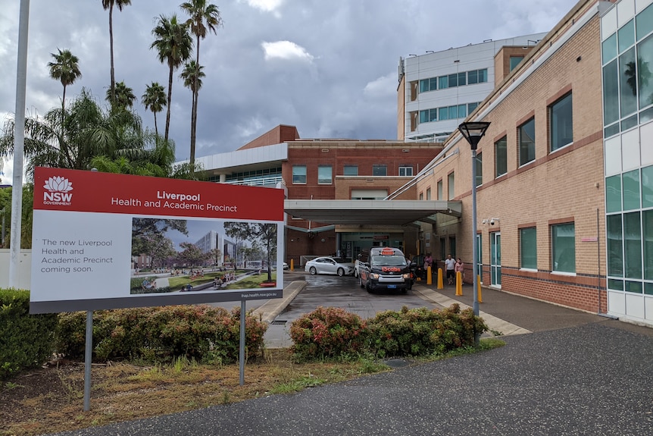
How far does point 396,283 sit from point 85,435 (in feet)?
54.5

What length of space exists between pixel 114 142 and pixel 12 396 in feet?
51.5

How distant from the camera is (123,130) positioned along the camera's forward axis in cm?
1989

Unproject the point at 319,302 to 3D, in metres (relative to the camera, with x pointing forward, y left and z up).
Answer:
(17.16, 0.28, -3.22)

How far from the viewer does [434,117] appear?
2153 inches

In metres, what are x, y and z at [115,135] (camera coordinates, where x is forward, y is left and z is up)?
(19.62, 9.24, 3.62)

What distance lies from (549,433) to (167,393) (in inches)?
168

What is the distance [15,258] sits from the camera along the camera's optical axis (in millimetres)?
9055

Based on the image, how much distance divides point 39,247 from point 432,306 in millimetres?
13311

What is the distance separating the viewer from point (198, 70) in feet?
111

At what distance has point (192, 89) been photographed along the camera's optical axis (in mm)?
36031

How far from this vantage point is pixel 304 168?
48.3m

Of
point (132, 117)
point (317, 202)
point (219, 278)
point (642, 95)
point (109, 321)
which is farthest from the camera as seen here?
point (317, 202)

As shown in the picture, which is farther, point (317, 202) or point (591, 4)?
point (317, 202)

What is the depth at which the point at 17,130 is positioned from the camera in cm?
944

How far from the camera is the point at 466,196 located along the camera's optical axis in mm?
24266

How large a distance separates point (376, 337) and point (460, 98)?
49849 millimetres

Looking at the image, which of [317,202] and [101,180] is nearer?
[101,180]

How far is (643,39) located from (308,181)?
127 ft

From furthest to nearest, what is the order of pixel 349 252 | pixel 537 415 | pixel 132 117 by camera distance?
pixel 349 252 > pixel 132 117 > pixel 537 415

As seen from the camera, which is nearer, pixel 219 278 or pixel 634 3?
pixel 219 278

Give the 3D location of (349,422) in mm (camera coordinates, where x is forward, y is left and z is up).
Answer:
(4664, -241, -2130)

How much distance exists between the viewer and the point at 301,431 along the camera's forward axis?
4.46 meters
